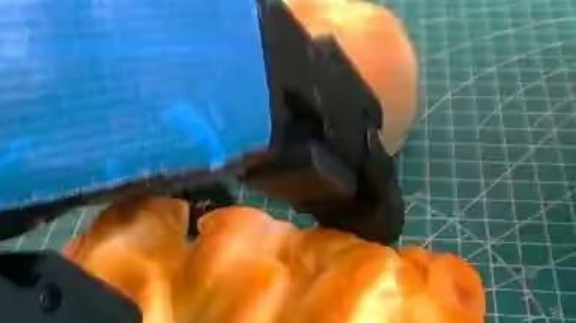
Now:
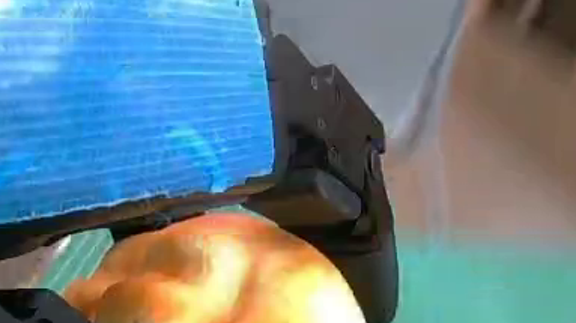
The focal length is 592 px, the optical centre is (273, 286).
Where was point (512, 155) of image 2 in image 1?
out of view
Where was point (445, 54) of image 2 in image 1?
out of view
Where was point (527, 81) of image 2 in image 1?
out of view
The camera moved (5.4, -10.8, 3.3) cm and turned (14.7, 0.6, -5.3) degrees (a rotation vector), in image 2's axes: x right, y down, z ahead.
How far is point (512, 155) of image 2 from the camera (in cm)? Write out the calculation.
Match in image 1: out of view, so can't triangulate
Estimated depth ≈ 170.6 cm
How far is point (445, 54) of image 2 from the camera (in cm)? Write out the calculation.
Match in image 1: out of view, so can't triangulate
Estimated depth ≈ 84.5 cm
